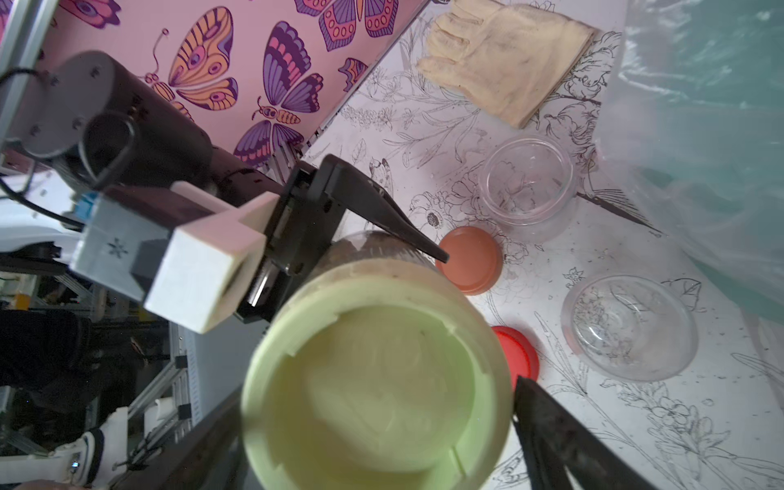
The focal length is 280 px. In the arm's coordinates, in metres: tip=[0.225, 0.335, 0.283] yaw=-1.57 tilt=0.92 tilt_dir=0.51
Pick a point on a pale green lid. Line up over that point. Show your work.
Pale green lid: at (377, 394)
Going straight down, the gripper lands at: (386, 397)
Gap right in the picture ≈ 0.001 m
Gap up in the picture ≈ 0.002 m
Picture right, in the arm's axes = (cos(yaw), sin(yaw)) = (cos(-1.57), sin(-1.57)) = (0.001, -1.000)
Picture up, in the arm's axes = (-sin(yaw), cos(yaw)) = (1.000, 0.001)
Move = gap right × picture right + gap up × picture up = 0.001 × (0.001, -1.000) + 0.002 × (1.000, 0.001) = (0.002, -0.001) m
Target = tip + move = (0.225, 0.335) + (0.002, -0.001) = (0.227, 0.334) m
Distance to move = √(0.002² + (-0.001)²) = 0.002 m
Lined up already (within 0.02 m)? 0.002 < 0.02, so yes
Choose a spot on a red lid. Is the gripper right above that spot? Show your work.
Red lid: at (516, 356)
Going straight down, the gripper lands at: (386, 397)
Gap right in the picture ≈ 0.005 m
Gap up in the picture ≈ -0.001 m
Picture right, in the arm's axes = (cos(yaw), sin(yaw)) = (cos(-1.57), sin(-1.57)) = (0.001, -1.000)
Picture up, in the arm's axes = (-sin(yaw), cos(yaw)) = (1.000, 0.001)
Move = gap right × picture right + gap up × picture up = 0.005 × (0.001, -1.000) + (-0.001) × (1.000, 0.001) = (-0.001, -0.005) m
Target = tip + move = (0.225, 0.335) + (-0.001, -0.005) = (0.224, 0.330) m
Distance to move = √((-0.001)² + (-0.005)²) = 0.005 m
Lined up (within 0.02 m)? 0.005 < 0.02, so yes
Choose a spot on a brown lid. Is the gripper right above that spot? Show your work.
Brown lid: at (471, 258)
Going straight down, the gripper lands at: (386, 397)
Gap right in the picture ≈ -0.036 m (measured in the arm's xy plane; from this camera angle, the point appears right of the landing spot)
Gap up in the picture ≈ 0.105 m
Picture right, in the arm's axes = (cos(yaw), sin(yaw)) = (cos(-1.57), sin(-1.57)) = (0.001, -1.000)
Picture up, in the arm's axes = (-sin(yaw), cos(yaw)) = (1.000, 0.001)
Move = gap right × picture right + gap up × picture up = -0.036 × (0.001, -1.000) + 0.105 × (1.000, 0.001) = (0.105, 0.036) m
Target = tip + move = (0.225, 0.335) + (0.105, 0.036) = (0.330, 0.371) m
Distance to move = √(0.105² + 0.036²) = 0.111 m
Lined up (within 0.02 m)? 0.111 ≥ 0.02, so no
